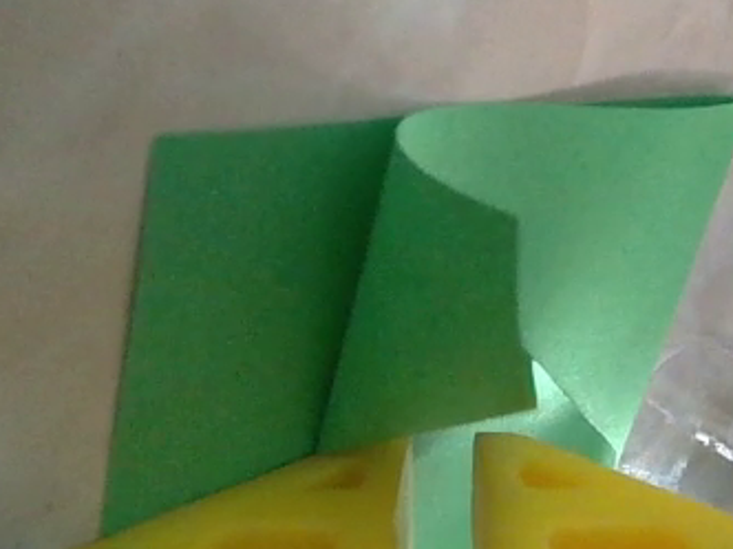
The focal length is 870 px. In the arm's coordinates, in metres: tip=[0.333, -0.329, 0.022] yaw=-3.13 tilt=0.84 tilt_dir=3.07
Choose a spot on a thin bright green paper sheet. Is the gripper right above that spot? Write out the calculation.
Thin bright green paper sheet: pixel (451, 272)
Spot straight below the gripper: (436, 470)
Error right in the picture ~ -0.003 m
Error up in the picture ~ 0.030 m
Picture right, in the arm's axes = (cos(yaw), sin(yaw)) = (cos(-3.13), sin(-3.13)) = (-1.000, -0.012)
Picture up, in the arm's axes = (-sin(yaw), cos(yaw)) = (0.012, -1.000)
Move = error right * picture right + error up * picture up = -0.003 * (-1.000, -0.012) + 0.030 * (0.012, -1.000) = (0.003, -0.030) m
New position = tip + move = (0.333, -0.329) + (0.003, -0.030) = (0.336, -0.359) m
Distance to move = sqrt(0.003**2 + (-0.030)**2) = 0.030 m
Lined up (within 0.02 m)? 0.030 >= 0.02, so no
